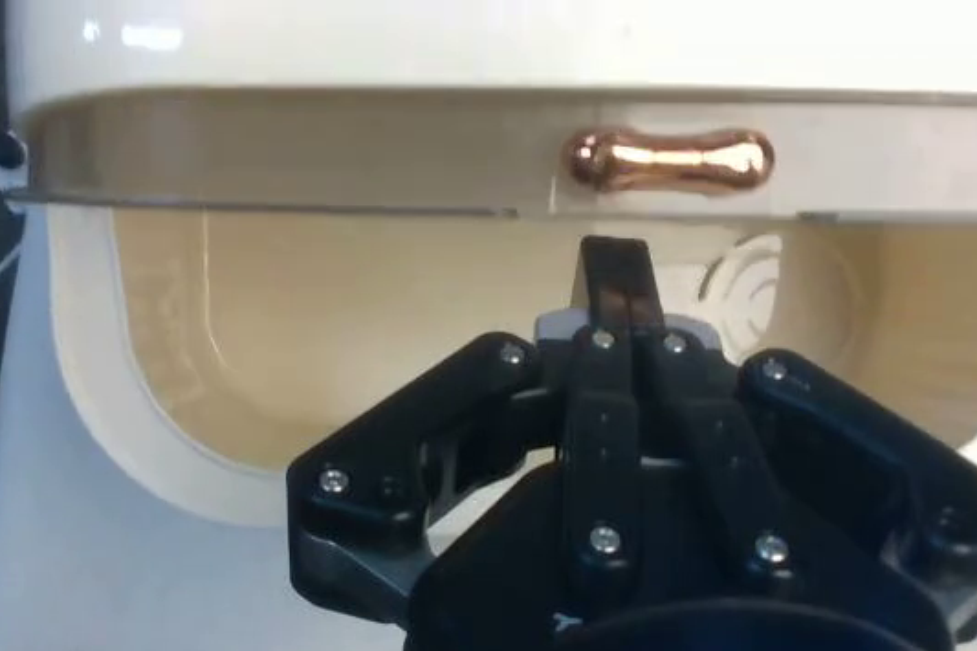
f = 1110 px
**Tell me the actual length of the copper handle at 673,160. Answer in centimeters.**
Best guess, 4.7 cm.

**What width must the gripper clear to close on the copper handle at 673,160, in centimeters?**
The copper handle at 673,160: about 1.1 cm.

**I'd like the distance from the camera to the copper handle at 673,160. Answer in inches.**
Around 9.6 in.

